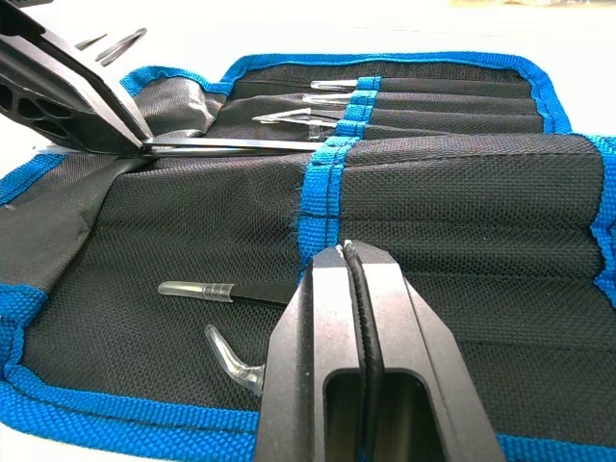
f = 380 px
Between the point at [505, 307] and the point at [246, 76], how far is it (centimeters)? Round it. 19 cm
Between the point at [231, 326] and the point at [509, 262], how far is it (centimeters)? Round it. 8 cm
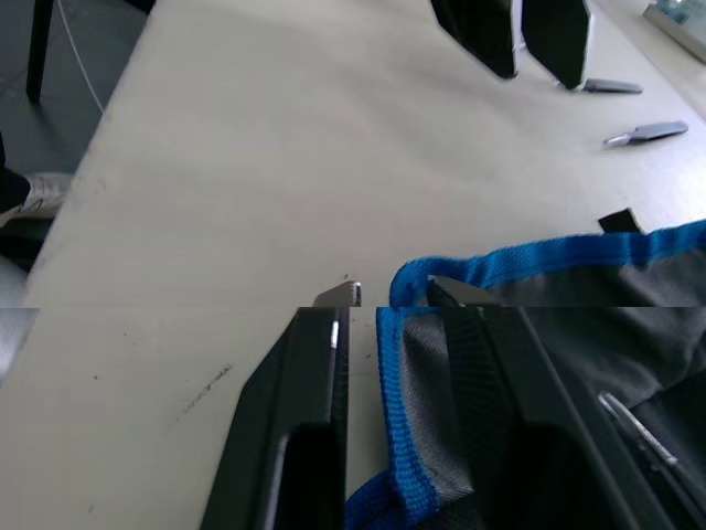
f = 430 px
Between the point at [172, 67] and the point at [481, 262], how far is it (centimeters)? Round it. 14 cm
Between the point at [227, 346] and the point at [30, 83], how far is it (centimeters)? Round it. 126 cm
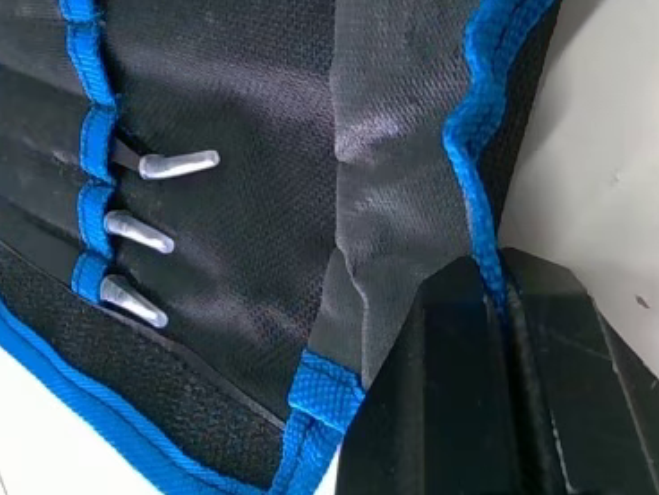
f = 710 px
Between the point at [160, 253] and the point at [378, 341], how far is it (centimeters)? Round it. 6 cm
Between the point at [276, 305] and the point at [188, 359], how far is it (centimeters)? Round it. 3 cm
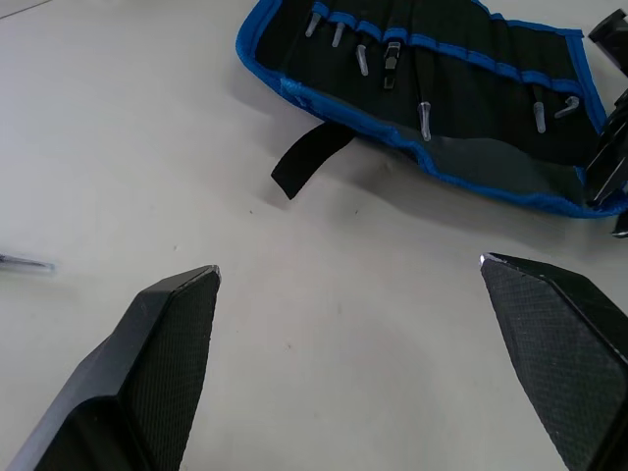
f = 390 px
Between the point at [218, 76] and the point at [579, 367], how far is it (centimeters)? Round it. 19 cm
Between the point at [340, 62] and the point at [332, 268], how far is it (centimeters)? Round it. 13 cm
